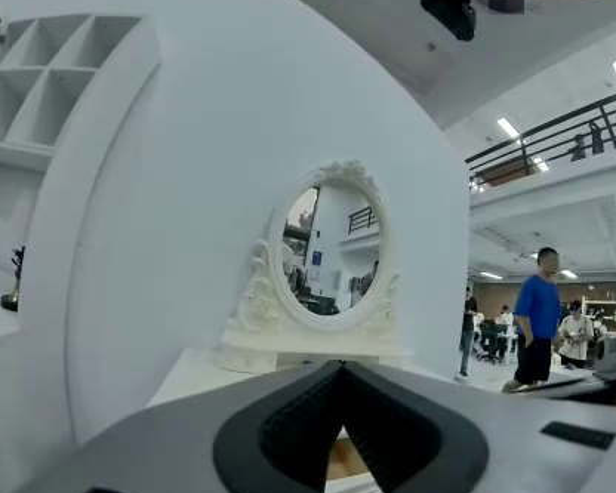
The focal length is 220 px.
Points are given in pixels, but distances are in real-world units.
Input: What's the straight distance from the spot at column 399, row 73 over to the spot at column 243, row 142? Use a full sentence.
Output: Measured in 3D, the distance from the spot at column 399, row 73 to the spot at column 243, row 142 is 478.8 centimeters.
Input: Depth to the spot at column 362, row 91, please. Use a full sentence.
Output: The camera depth at the spot at column 362, row 91 is 106.8 centimeters.
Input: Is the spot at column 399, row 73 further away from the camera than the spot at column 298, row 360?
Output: Yep.
